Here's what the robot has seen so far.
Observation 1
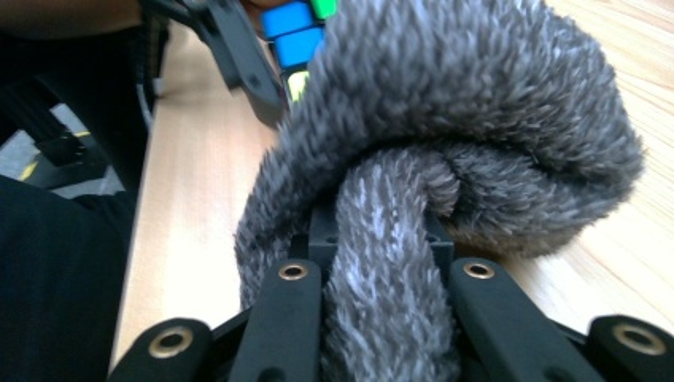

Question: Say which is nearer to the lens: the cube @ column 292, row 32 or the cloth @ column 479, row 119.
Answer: the cloth

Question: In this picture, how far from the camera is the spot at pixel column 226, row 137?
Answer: roughly 25.3cm

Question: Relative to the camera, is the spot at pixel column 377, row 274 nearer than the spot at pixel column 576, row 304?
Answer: yes

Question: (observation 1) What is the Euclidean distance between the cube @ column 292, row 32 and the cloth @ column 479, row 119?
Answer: roughly 10.0cm

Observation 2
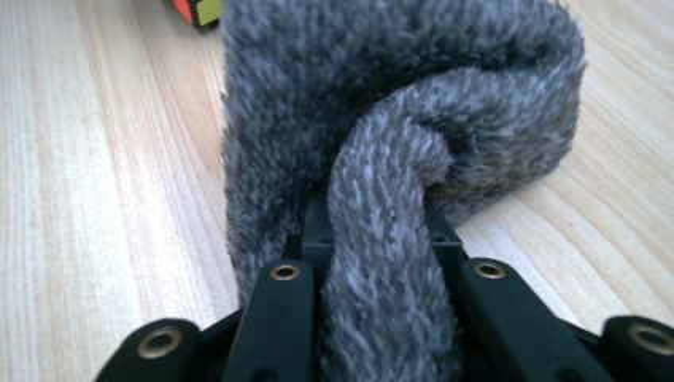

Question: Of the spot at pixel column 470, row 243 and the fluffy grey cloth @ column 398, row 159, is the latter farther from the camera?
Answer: no

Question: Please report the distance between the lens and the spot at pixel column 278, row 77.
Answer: roughly 7.3cm

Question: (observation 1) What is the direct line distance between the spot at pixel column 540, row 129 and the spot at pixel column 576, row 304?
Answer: roughly 10.7cm

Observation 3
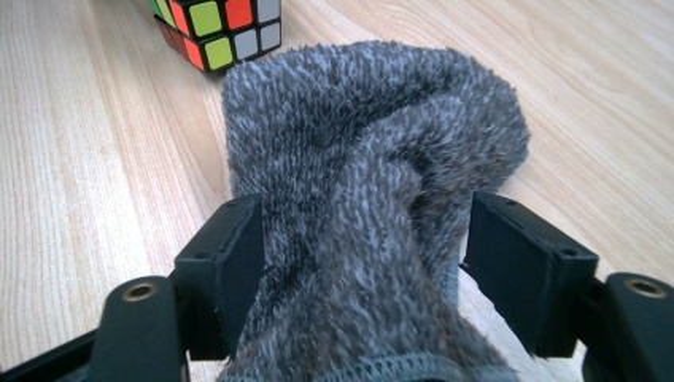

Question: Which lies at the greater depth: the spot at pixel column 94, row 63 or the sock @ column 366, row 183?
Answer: the spot at pixel column 94, row 63

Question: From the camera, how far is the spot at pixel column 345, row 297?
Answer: roughly 8.6cm

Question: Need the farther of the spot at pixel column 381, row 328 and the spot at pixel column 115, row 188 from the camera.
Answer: the spot at pixel column 115, row 188

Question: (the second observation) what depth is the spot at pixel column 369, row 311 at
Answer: roughly 6.5cm

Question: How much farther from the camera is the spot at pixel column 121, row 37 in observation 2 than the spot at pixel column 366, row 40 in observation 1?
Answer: 11.3cm

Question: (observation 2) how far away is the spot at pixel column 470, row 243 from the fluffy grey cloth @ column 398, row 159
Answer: roughly 6.1cm

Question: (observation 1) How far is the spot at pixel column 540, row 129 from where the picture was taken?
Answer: roughly 7.9cm

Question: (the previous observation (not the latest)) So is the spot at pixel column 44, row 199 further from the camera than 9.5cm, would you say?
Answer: yes

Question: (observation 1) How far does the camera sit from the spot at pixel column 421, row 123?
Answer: roughly 7.7cm

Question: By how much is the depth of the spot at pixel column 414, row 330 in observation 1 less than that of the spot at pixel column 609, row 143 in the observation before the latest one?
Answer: 9.4cm

